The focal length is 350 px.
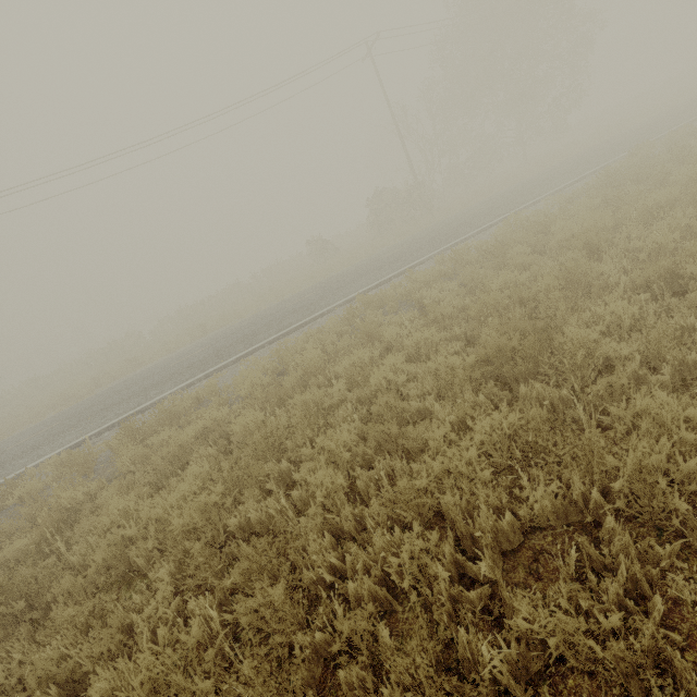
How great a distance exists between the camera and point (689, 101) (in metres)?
21.6

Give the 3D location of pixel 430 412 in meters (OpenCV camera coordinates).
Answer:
(1.08, 0.84, 4.57)

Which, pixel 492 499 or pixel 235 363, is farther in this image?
pixel 235 363

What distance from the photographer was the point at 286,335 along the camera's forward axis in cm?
1117

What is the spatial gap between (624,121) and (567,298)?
32721 millimetres

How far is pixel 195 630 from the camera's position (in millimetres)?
2602

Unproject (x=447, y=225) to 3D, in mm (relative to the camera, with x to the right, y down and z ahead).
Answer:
(4719, -5867, 16688)

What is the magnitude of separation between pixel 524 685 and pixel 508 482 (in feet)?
4.15

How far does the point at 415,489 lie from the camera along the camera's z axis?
3.10m

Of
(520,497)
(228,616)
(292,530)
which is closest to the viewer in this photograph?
(228,616)

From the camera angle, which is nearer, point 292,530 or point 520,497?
point 520,497

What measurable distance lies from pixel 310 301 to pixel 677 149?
1194cm

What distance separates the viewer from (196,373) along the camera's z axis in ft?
36.2

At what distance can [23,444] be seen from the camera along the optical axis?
11672mm

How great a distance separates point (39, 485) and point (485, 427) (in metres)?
8.29

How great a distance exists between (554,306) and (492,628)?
4.31 metres

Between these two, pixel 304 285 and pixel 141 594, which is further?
pixel 304 285

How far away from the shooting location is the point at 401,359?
5672 mm

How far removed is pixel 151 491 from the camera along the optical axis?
523 cm

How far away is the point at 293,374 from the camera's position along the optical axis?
670 cm

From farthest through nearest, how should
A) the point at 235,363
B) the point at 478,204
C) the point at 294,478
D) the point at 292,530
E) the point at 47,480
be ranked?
the point at 478,204 > the point at 235,363 > the point at 47,480 > the point at 294,478 > the point at 292,530
